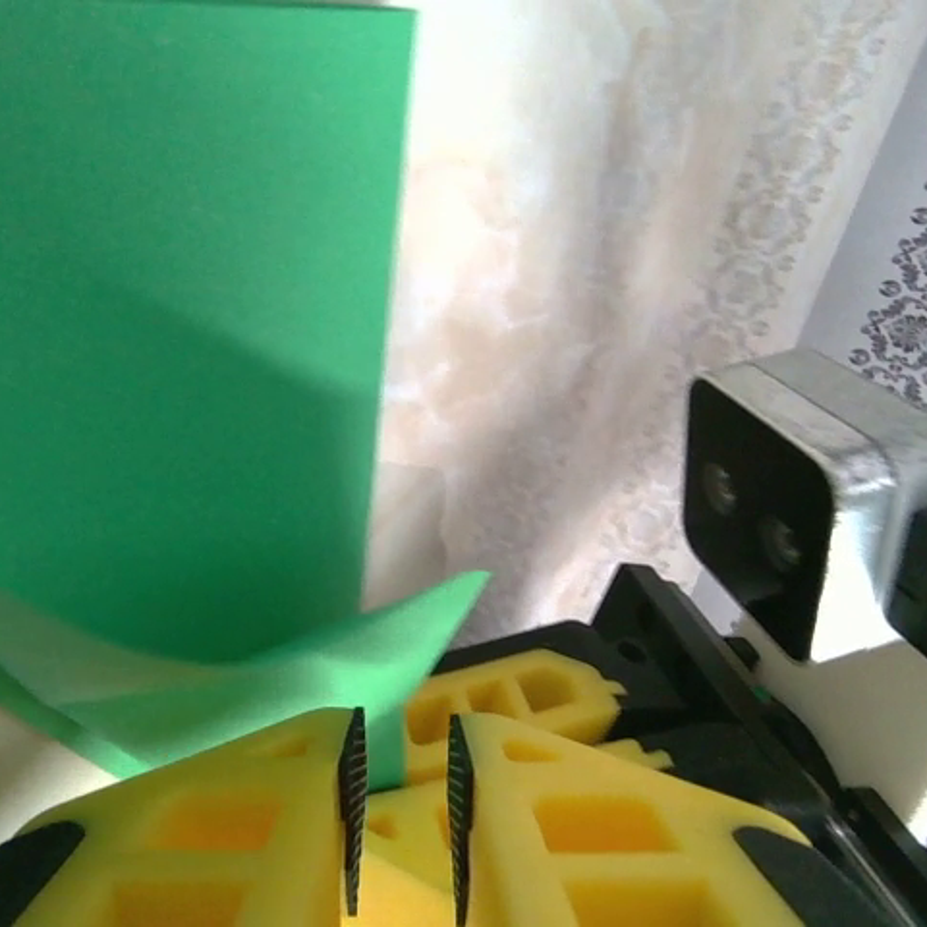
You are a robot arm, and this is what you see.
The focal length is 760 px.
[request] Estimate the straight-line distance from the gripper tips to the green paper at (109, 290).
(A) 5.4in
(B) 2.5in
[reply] B
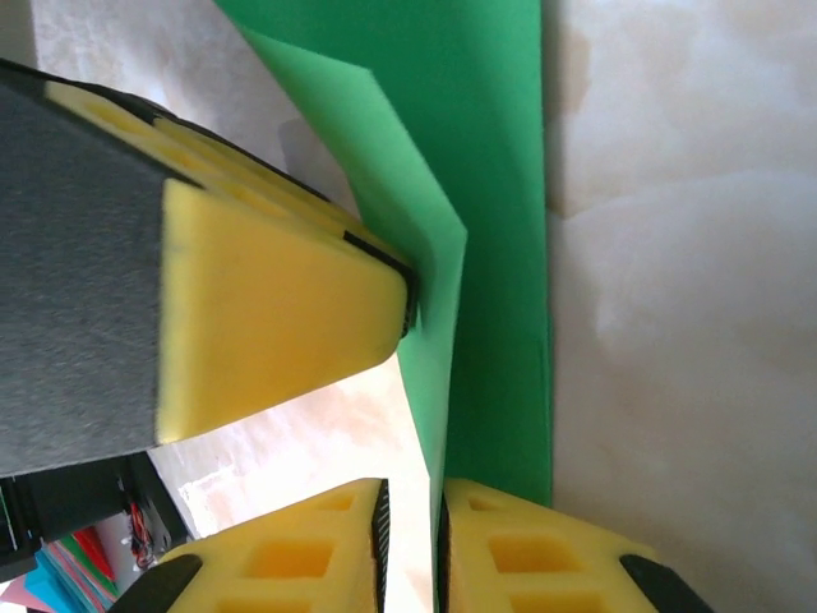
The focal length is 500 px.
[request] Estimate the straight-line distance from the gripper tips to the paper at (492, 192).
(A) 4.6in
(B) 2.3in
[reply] B
